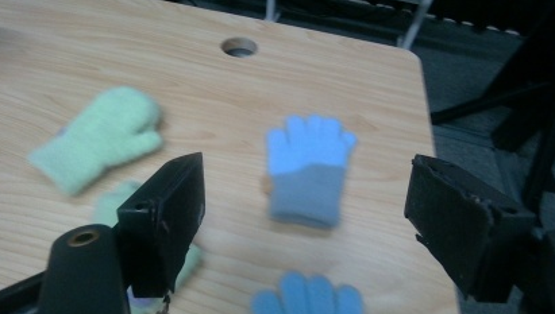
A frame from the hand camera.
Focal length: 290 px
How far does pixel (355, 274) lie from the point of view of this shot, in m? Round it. Pixel (355, 274) appears at a camera distance of 0.22 meters.
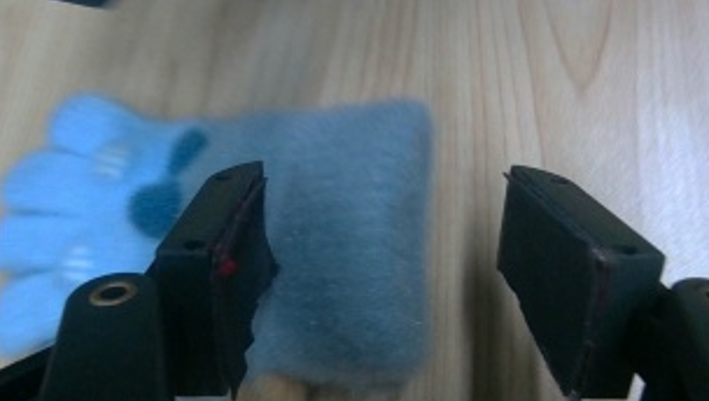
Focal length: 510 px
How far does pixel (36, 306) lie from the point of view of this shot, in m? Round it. Pixel (36, 306) appears at a camera distance of 0.13 meters.
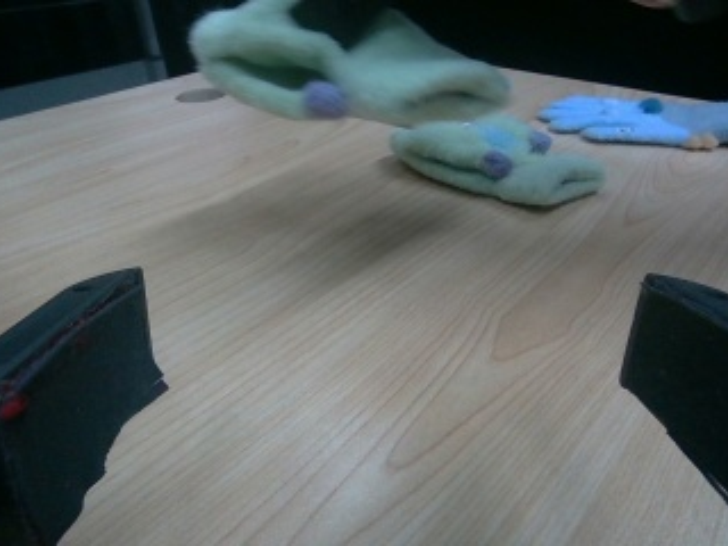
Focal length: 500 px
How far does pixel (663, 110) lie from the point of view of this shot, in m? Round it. Pixel (663, 110) appears at a camera distance of 0.36 meters.
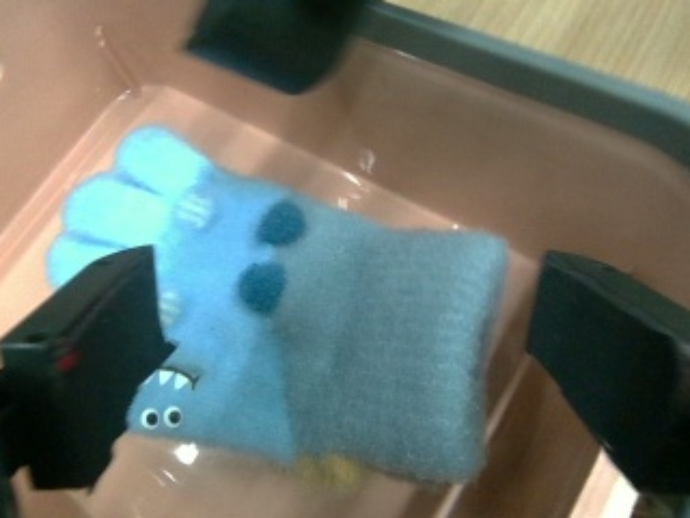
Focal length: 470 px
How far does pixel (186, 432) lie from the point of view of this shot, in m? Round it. Pixel (186, 432) appears at a camera distance of 0.12 meters.
